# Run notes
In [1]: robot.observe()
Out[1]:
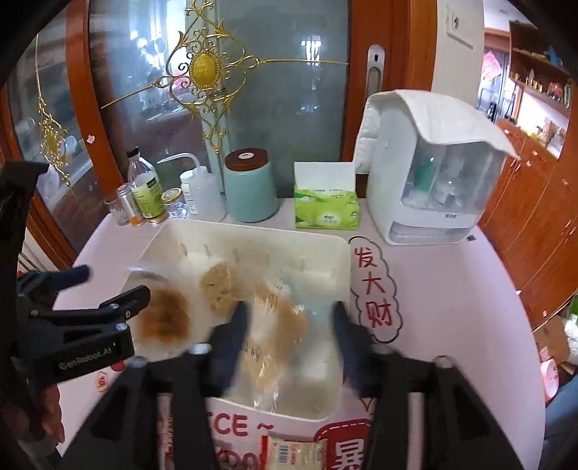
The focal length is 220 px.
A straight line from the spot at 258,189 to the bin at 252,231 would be 4.7 in long.
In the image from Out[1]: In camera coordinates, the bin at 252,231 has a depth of 13.2 in.
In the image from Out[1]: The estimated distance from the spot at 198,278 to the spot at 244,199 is 6.9 in.
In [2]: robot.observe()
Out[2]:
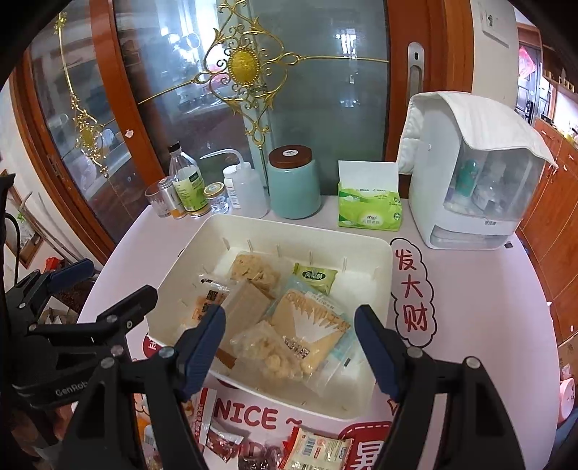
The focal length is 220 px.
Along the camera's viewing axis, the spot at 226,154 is 19.5 in out.
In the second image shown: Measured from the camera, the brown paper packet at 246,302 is 12.0 in away.
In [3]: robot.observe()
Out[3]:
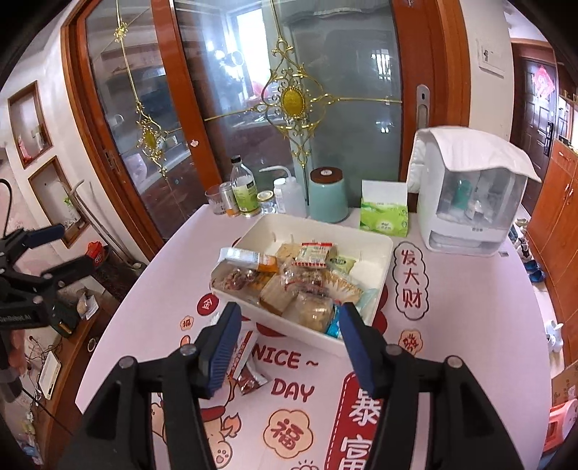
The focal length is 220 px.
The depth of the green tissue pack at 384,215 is 20.1 in.
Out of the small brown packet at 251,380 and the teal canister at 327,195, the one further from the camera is the teal canister.
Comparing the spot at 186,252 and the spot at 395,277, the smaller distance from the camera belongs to the spot at 395,277.
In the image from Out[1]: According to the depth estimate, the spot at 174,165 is 18.5 in from the camera.
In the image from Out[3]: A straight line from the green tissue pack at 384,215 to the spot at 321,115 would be 12.3 in long.
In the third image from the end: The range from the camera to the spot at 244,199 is 16.7 in.
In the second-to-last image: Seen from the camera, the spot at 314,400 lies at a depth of 9.5 in.
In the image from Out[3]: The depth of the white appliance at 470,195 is 13.8 in.
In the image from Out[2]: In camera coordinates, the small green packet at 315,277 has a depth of 13.9 in.
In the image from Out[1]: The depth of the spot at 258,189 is 16.3 in.
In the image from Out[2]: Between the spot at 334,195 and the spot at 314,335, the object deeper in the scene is the spot at 334,195.
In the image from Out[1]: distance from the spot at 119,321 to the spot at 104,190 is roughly 23.8 in
